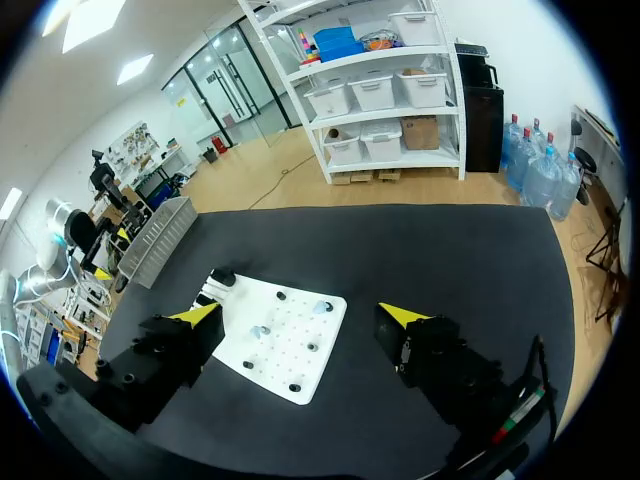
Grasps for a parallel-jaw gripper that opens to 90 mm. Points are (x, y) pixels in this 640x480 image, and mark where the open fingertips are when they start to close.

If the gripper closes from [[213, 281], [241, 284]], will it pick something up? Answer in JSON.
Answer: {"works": true}

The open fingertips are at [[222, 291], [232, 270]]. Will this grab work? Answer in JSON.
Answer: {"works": true}

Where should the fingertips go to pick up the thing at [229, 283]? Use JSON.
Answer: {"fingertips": [[219, 295], [227, 266]]}

